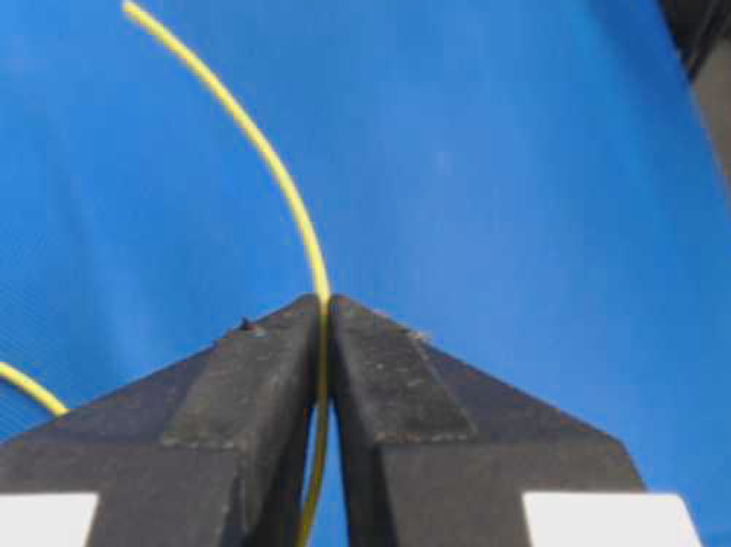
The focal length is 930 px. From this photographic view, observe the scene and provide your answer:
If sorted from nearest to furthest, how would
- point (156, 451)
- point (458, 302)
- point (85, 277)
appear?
point (156, 451)
point (85, 277)
point (458, 302)

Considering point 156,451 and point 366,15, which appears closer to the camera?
point 156,451

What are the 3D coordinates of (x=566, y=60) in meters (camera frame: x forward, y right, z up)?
(0.270, 0.057, 0.061)

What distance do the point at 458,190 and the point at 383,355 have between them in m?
0.137

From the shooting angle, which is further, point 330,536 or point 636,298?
point 636,298

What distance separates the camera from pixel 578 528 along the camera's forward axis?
0.227ft

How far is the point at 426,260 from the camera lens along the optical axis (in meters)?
0.238

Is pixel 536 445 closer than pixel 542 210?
Yes

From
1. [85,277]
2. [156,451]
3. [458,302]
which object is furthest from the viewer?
[458,302]

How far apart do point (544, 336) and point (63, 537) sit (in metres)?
0.193

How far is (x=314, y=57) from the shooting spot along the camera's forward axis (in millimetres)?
240

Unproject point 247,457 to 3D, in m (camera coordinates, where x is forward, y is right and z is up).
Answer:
(0.079, -0.010, -0.016)

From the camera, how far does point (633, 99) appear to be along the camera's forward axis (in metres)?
0.275

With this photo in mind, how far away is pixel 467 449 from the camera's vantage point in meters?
0.078

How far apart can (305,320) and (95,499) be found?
72 mm

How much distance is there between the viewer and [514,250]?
0.815 ft

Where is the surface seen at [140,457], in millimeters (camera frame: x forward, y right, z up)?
(75, -18, -15)

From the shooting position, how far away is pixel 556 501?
7.2 cm

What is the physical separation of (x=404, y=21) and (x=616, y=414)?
0.120 m

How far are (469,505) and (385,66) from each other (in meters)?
0.190

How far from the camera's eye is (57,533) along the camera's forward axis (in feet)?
0.219

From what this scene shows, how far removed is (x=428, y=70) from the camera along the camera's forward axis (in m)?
0.251

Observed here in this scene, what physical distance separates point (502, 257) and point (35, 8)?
0.133 metres
